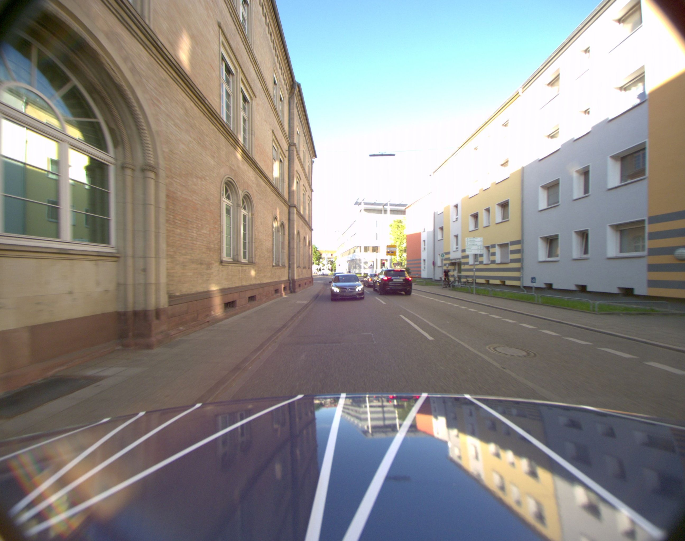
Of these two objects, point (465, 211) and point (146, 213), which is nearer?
point (146, 213)

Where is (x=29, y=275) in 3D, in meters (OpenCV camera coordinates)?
(-4.17, 0.03, 3.19)

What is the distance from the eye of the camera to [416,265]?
3719cm

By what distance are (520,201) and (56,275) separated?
18921 millimetres

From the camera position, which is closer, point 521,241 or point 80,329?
point 80,329

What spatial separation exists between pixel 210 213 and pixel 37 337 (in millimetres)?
4275

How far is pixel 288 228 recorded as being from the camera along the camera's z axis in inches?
633

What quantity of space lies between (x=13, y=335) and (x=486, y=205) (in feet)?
70.4

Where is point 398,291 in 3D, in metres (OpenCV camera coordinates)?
(3.35, 1.12, 14.78)

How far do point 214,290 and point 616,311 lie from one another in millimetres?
13191

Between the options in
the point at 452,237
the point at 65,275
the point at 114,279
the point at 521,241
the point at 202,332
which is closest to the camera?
the point at 65,275

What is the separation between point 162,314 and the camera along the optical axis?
191 inches

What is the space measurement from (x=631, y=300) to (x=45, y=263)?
16.1m

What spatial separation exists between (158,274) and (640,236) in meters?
15.6

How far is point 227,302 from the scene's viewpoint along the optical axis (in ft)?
24.7

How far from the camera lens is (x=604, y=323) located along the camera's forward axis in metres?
6.97

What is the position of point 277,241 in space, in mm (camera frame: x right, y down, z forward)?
(-3765, -1807, 13740)

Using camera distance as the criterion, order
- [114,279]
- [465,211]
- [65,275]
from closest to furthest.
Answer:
1. [65,275]
2. [114,279]
3. [465,211]

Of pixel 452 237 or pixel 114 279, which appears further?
pixel 452 237

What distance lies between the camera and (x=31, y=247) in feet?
10.9

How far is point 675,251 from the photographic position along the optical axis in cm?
772

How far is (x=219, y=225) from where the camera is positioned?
7145 mm

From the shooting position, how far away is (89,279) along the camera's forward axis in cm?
396
